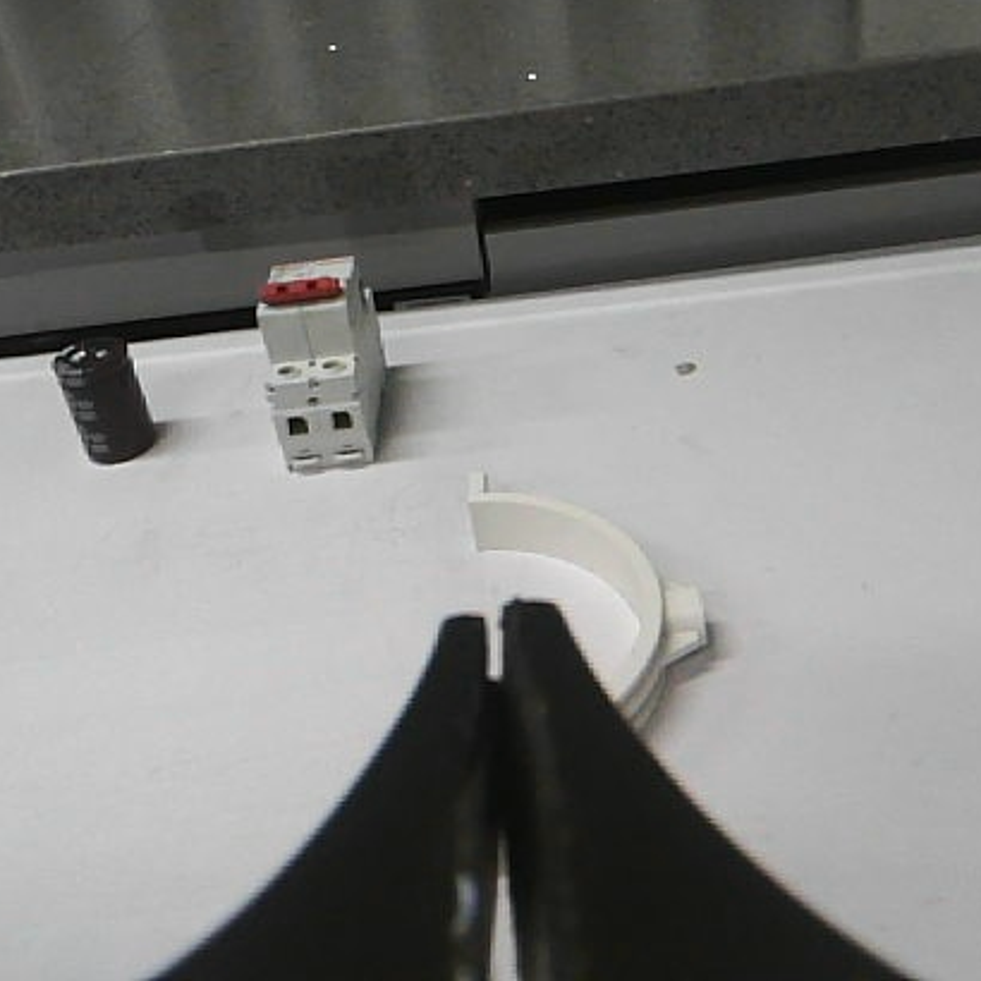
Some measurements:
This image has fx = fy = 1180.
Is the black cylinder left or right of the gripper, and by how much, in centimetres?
left by 16.4 centimetres

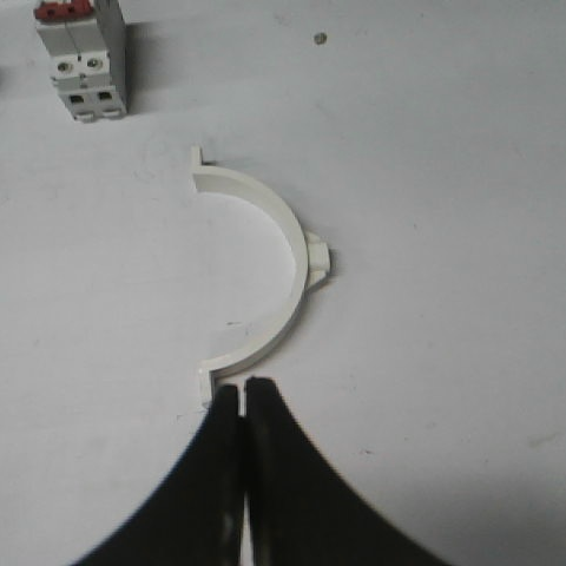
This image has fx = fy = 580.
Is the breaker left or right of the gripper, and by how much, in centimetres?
left by 9.4 centimetres

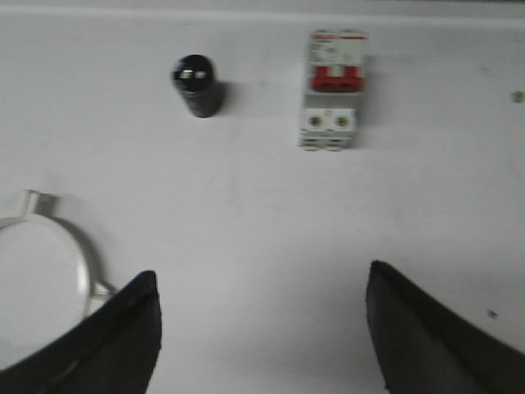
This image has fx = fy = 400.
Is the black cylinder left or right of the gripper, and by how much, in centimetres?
left by 4.9 centimetres

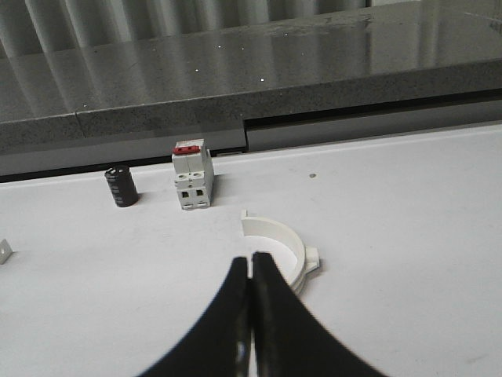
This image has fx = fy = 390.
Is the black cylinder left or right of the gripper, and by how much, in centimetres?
left by 16.5 centimetres

